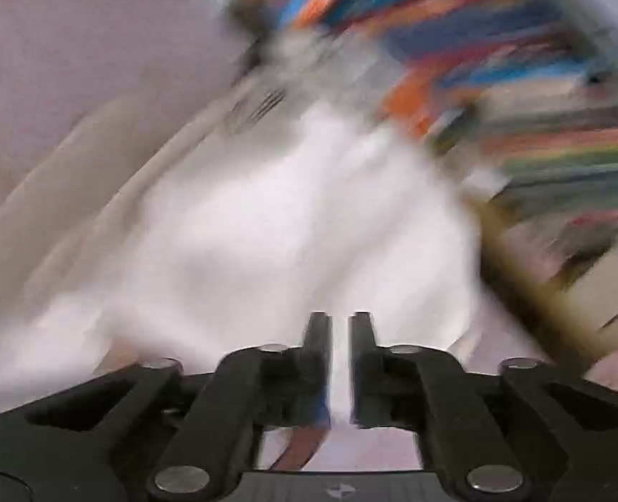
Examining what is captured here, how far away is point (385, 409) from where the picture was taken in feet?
0.320

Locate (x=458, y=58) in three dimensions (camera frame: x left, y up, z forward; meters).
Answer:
(-0.157, 0.201, 0.518)

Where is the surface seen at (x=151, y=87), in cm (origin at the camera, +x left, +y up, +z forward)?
(13.3, 13.4, 41.7)

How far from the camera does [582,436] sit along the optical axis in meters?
0.062

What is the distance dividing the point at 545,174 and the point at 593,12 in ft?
0.575

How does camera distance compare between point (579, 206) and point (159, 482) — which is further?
point (579, 206)

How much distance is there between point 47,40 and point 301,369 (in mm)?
406

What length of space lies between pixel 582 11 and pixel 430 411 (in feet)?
1.461

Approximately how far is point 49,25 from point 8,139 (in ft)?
0.551

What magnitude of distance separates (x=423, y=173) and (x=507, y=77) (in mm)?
251

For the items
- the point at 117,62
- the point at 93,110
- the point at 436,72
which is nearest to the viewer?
the point at 93,110

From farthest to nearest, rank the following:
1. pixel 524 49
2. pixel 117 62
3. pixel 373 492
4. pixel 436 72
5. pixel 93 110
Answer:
pixel 436 72 → pixel 524 49 → pixel 117 62 → pixel 93 110 → pixel 373 492

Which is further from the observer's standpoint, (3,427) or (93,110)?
(93,110)

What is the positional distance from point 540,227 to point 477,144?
0.109 meters

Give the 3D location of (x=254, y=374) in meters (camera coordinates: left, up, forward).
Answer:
(0.009, -0.021, 0.089)

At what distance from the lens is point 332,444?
0.925ft

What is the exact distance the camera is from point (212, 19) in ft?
1.854

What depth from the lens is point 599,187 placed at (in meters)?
0.465

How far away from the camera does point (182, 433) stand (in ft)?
0.227

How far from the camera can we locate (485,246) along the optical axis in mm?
488

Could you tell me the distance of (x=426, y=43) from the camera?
1.759 feet

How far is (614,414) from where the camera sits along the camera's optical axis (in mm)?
68

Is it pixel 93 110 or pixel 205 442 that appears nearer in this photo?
pixel 205 442
